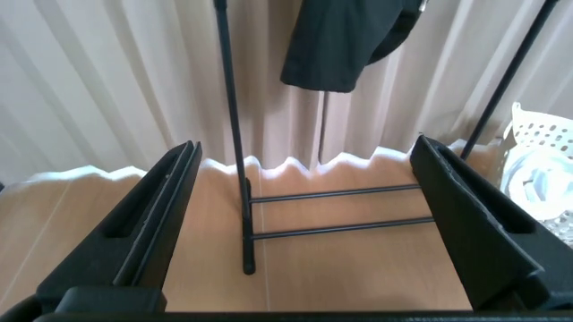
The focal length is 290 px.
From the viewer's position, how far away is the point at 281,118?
1166mm

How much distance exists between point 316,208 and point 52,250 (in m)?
0.98

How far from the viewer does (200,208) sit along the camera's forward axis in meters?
1.19

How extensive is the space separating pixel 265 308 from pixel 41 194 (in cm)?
110.5

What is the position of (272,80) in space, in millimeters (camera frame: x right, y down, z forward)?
(-40, -290, 1039)

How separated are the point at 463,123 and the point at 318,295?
3.204 feet

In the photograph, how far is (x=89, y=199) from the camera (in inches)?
48.64

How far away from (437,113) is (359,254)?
2.367 ft

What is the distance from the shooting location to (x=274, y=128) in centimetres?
117.3

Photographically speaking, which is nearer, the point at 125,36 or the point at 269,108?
the point at 125,36

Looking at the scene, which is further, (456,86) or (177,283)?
(456,86)

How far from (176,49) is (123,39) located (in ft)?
0.52

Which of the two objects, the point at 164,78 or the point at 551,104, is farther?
the point at 551,104

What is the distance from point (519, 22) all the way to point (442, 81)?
287 mm

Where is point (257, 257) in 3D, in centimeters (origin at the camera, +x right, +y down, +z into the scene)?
(-9.2, 33.0, 101.4)

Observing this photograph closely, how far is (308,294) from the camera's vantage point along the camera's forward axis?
912 millimetres

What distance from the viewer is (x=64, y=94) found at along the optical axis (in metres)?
1.02

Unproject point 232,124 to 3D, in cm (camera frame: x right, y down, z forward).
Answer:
(-14.2, -10.3, 80.3)

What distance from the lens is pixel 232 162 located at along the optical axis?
1.29m

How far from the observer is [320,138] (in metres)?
1.21

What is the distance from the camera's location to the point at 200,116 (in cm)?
113.2
